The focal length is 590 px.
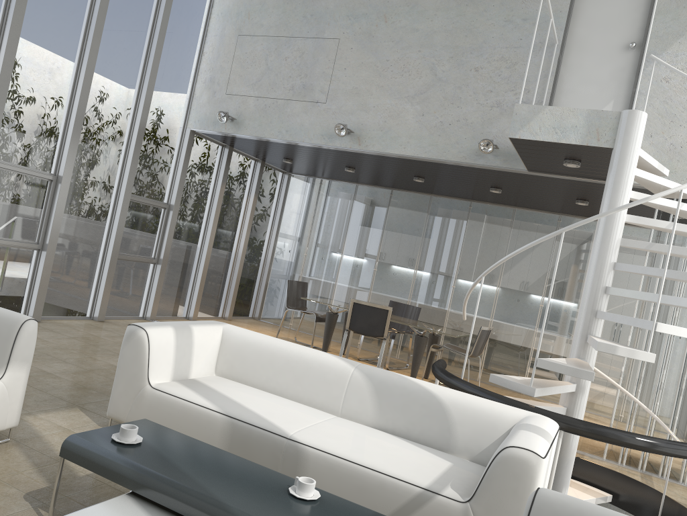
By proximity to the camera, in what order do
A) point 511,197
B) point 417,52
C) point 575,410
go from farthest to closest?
point 511,197 → point 417,52 → point 575,410

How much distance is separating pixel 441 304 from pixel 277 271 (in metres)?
3.05

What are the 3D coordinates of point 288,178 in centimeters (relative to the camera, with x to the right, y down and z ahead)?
(-98, -143, 1069)

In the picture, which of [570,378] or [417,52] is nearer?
[570,378]

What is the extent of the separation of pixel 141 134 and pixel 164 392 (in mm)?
4678

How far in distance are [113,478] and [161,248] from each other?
20.0 feet

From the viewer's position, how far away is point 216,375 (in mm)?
4279

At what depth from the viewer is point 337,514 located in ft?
7.65

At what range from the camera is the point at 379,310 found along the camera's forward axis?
7415mm

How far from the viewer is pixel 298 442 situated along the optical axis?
3216 millimetres

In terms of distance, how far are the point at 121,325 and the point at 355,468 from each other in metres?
5.18

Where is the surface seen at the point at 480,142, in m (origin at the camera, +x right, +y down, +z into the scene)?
(1.44, -1.22, 6.26)

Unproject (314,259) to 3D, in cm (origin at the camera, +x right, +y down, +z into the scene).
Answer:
(-49, 3, 1029)

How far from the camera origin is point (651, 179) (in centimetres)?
492

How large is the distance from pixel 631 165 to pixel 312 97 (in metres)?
4.03

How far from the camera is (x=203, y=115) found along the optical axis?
319 inches

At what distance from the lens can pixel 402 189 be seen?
9748 millimetres

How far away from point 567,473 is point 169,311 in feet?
19.5

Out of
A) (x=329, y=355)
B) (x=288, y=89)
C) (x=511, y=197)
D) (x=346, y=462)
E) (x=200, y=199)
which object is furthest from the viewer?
(x=200, y=199)

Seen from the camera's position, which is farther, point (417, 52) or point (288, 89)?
point (288, 89)

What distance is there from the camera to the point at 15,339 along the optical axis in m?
3.17

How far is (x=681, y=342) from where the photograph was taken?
19.0 feet
